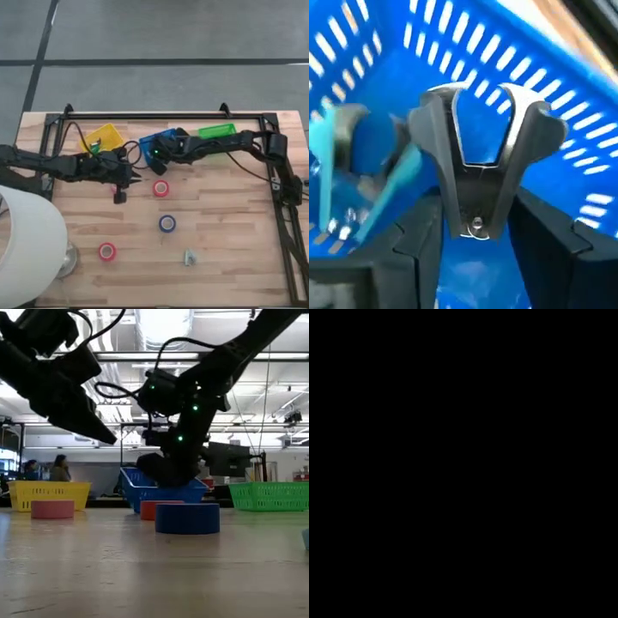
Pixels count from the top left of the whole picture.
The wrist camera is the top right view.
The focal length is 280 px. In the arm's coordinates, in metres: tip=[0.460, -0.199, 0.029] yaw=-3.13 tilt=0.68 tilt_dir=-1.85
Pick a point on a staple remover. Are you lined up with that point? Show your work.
Staple remover: pixel (477, 191)
Going straight down, the gripper lands at: (480, 201)
Error right in the picture ≈ -0.007 m
Error up in the picture ≈ 0.001 m
Picture right, in the arm's axes = (cos(yaw), sin(yaw)) = (cos(-3.13), sin(-3.13)) = (-1.000, -0.012)
Picture up, in the arm's axes = (-sin(yaw), cos(yaw)) = (0.012, -1.000)
Move = error right * picture right + error up * picture up = -0.007 * (-1.000, -0.012) + 0.001 * (0.012, -1.000) = (0.007, -0.001) m
Goal = tip + move = (0.460, -0.199) + (0.007, -0.001) = (0.467, -0.200) m
Distance to move = sqrt(0.007^2 + (-0.001)^2) = 0.007 m
Lined up (within 0.02 m)? 0.007 < 0.02, so yes
